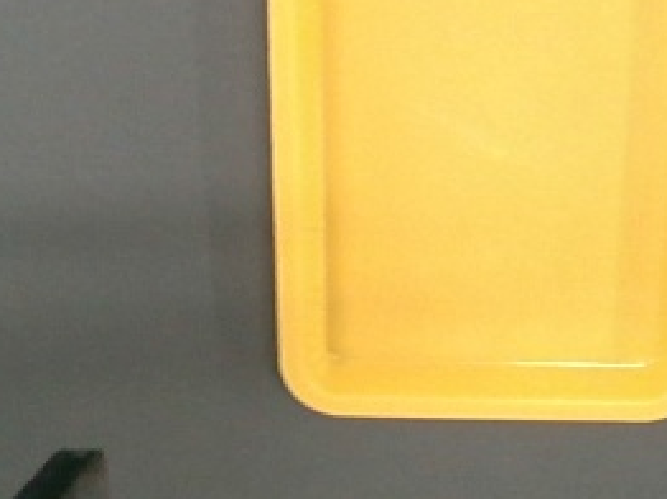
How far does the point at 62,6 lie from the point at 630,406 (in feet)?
1.401

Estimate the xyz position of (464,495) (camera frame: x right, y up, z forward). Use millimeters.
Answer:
(90, -164, 681)

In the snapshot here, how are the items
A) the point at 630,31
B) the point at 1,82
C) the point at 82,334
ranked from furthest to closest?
the point at 82,334, the point at 1,82, the point at 630,31

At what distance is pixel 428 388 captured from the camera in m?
0.637

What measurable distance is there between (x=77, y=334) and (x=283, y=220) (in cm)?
17.0

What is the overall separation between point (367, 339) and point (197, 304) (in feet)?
0.368

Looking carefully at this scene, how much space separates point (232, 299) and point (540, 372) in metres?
0.204

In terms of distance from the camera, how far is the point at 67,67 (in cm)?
61.3

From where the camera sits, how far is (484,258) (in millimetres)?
619

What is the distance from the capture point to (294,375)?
63.6cm

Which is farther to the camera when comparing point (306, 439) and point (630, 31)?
point (306, 439)

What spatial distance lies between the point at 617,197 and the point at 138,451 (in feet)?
1.186

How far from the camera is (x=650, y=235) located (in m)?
0.600

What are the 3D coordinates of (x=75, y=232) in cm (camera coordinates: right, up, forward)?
(-16.2, 1.2, 65.0)

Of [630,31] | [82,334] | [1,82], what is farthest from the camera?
[82,334]

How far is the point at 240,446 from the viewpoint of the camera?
68.8 centimetres

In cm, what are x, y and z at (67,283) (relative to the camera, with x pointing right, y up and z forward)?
(-16.9, -2.0, 66.3)

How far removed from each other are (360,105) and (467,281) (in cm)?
13.1

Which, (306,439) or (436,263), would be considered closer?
(436,263)

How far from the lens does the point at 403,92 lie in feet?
1.933

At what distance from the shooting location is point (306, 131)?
590 millimetres

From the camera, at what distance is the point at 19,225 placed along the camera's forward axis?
0.653 m

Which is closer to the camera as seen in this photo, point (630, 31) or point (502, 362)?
point (630, 31)
